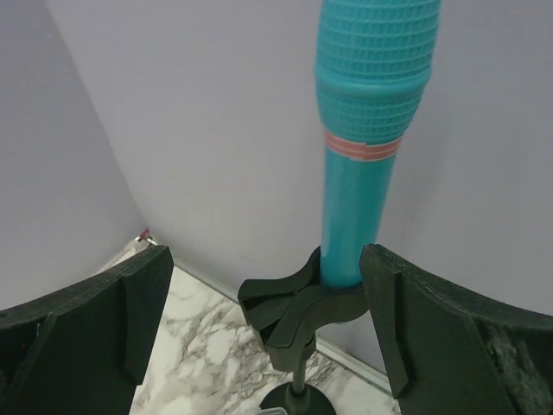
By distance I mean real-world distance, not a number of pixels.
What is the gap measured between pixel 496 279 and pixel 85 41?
54.1 cm

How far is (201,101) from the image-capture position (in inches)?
15.01

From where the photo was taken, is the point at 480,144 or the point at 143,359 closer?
the point at 143,359

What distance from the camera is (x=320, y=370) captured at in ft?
1.606

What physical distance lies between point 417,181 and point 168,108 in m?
0.305

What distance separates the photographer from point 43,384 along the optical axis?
0.069m

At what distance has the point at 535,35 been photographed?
0.190 metres

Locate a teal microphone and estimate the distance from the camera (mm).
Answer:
(368,130), 136 mm

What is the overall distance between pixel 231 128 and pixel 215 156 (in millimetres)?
60

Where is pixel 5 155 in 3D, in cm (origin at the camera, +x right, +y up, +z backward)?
(-35.6, 7.1, -43.7)

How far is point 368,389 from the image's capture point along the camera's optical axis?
1.540 feet

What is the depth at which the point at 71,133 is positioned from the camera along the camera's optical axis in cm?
49.9

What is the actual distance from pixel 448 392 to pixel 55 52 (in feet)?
1.819

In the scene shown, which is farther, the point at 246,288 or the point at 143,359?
the point at 246,288

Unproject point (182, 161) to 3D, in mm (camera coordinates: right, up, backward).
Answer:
(-135, 68, -477)

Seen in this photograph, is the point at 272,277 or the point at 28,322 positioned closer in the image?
the point at 28,322

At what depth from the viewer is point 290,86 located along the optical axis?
305mm

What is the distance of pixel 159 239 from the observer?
0.697 m
